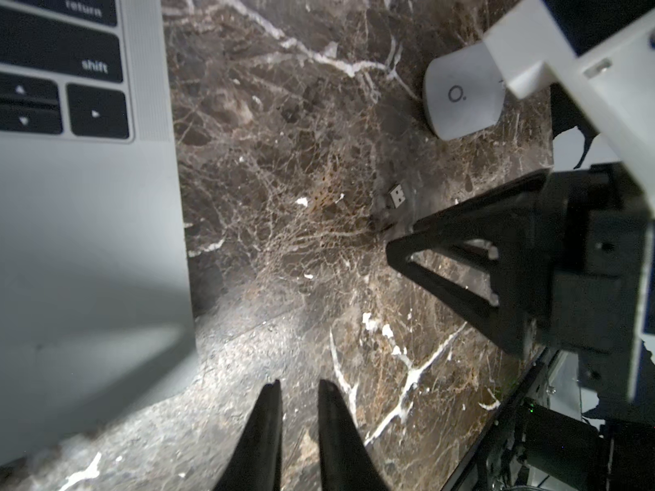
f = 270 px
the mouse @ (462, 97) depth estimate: 21.9 cm
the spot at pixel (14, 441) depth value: 7.7 cm
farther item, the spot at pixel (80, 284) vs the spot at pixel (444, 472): the spot at pixel (444, 472)
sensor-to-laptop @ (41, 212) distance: 7.9 cm
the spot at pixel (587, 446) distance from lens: 30.2 cm
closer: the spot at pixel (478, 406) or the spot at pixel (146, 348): the spot at pixel (146, 348)
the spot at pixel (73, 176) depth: 8.4 cm
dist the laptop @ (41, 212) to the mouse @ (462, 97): 25.8 cm
